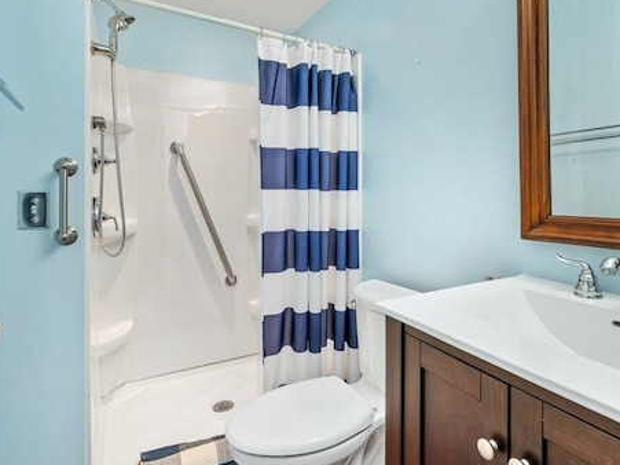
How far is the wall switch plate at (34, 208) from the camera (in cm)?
116.1
